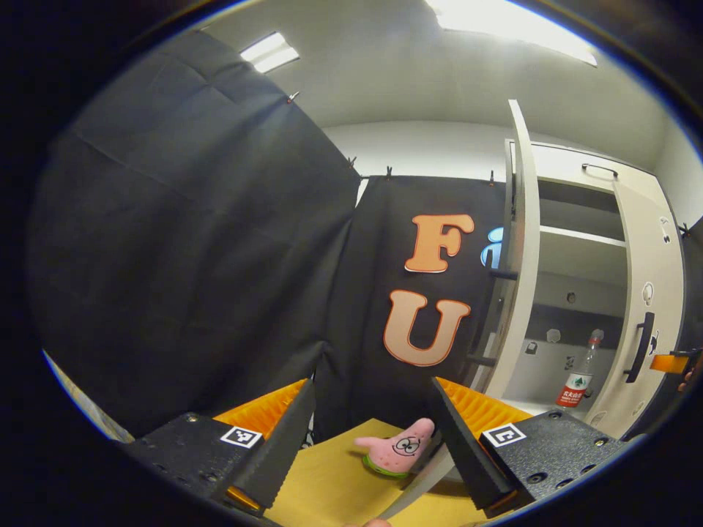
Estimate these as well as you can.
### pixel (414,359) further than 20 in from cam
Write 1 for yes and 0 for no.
1

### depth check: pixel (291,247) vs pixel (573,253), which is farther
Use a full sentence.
Of the pair pixel (291,247) and pixel (573,253), the one farther out is pixel (291,247).

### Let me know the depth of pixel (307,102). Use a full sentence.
The distance from the camera to pixel (307,102) is 73.1 in.

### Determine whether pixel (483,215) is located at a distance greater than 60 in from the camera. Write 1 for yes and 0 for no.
0

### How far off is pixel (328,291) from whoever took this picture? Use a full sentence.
Along the camera's viewing axis, pixel (328,291) is 36.3 in out.

